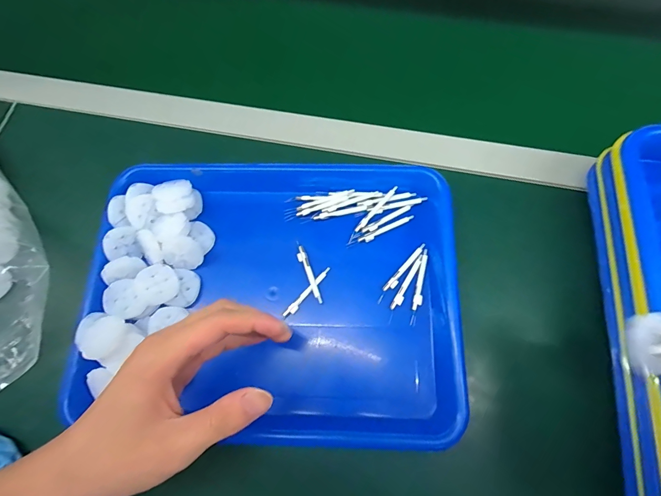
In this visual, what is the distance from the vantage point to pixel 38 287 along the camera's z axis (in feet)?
1.035

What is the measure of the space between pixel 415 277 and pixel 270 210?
0.521 ft

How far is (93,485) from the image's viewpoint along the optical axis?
19.8 cm

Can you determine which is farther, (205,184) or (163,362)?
(205,184)

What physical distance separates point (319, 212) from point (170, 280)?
0.508 ft

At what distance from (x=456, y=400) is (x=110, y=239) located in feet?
1.106

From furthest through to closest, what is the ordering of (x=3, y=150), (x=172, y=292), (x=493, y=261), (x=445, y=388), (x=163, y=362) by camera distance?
(x=3, y=150) > (x=493, y=261) > (x=172, y=292) > (x=445, y=388) > (x=163, y=362)

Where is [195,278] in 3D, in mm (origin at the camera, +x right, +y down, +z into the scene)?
(-129, 29, 345)

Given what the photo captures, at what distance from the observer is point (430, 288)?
1.095ft

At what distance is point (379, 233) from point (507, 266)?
134 mm

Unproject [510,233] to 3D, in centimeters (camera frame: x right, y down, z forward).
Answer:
(18.2, -1.5, 36.6)

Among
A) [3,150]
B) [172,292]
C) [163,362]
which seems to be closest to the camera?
[163,362]

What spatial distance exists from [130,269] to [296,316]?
16.0 cm

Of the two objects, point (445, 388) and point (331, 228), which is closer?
point (445, 388)

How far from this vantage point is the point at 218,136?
16.52 inches

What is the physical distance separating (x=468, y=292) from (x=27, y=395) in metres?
0.435

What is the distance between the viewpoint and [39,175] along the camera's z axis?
48.0cm

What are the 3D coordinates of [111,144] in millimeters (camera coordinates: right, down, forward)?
(-294, -139, 485)

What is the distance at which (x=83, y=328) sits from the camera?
309mm

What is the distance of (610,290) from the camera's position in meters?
0.301

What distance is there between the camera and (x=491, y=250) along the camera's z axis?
1.212 ft

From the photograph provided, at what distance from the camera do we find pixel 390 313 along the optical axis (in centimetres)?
33.3

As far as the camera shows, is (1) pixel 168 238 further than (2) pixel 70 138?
No
